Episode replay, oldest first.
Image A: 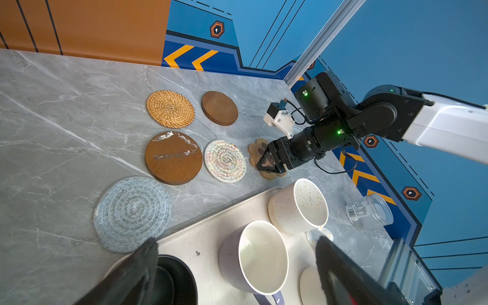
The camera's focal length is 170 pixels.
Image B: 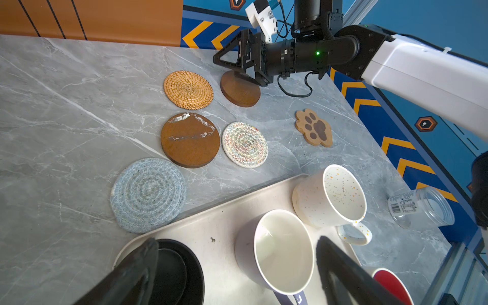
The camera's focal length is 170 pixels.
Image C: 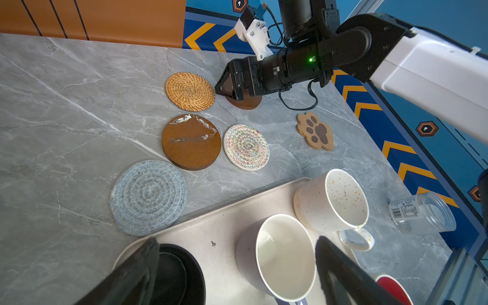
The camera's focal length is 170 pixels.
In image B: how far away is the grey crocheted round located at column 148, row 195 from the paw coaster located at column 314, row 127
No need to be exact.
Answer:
43 centimetres
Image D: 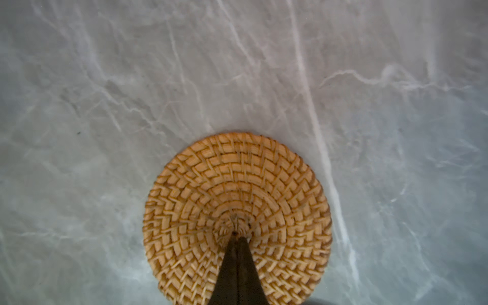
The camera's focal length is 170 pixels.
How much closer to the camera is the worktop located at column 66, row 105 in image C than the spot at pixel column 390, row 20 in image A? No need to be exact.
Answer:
28 centimetres
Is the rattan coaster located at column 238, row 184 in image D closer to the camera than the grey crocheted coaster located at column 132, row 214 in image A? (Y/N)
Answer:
Y
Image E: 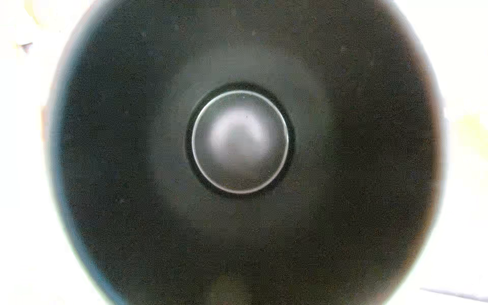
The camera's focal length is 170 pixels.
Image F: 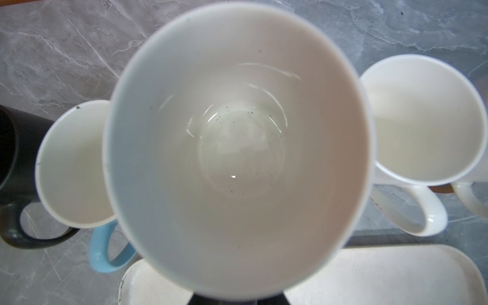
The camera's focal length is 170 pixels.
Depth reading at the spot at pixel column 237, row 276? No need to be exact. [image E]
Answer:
7 centimetres
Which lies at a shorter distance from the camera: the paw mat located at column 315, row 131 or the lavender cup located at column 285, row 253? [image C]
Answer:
The lavender cup
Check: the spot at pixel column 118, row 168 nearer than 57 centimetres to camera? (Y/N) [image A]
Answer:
Y
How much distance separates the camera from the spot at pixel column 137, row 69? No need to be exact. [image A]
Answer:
42 centimetres
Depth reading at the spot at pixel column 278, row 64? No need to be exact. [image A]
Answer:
73 centimetres
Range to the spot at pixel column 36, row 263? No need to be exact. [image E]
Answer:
17 centimetres
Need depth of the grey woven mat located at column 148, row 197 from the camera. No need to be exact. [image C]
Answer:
26 centimetres
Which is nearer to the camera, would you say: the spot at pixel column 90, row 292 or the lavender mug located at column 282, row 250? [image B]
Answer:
The spot at pixel column 90, row 292
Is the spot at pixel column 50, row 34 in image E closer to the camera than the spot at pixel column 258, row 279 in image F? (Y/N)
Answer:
N
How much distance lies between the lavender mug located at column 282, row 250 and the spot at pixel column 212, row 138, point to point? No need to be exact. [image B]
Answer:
22 centimetres
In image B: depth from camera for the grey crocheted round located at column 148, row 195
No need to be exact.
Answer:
26 centimetres
